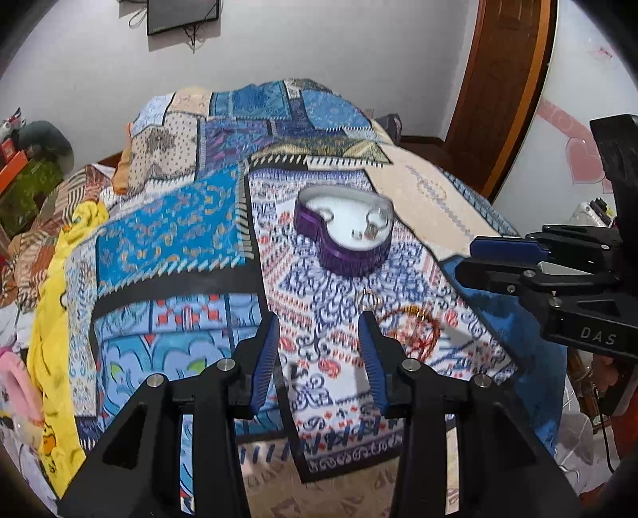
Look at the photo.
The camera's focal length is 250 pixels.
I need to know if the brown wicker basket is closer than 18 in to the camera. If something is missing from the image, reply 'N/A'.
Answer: N/A
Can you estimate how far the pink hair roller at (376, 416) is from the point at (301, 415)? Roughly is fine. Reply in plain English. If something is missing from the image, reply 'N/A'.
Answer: N/A
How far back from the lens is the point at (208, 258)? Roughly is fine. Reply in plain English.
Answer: It's 8 in away.
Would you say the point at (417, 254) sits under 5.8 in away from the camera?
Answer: No
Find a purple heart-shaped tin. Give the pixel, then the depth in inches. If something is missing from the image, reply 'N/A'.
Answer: (346, 255), 8 in
